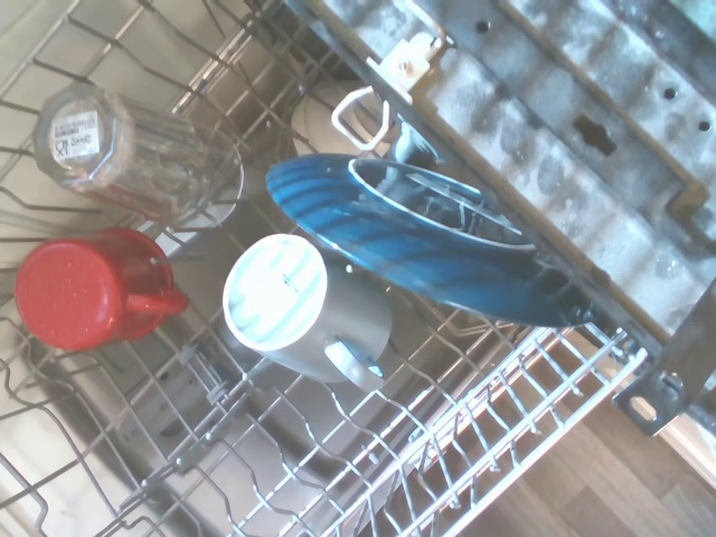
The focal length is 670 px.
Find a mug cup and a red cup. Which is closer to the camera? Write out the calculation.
Mug cup: pixel (297, 312), depth: about 40.7 cm
Red cup: pixel (83, 289), depth: about 46.7 cm
Comparison: 40.7 < 46.7
Answer: mug cup
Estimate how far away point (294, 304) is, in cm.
41.0
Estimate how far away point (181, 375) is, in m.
0.579
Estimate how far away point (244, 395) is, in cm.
53.3
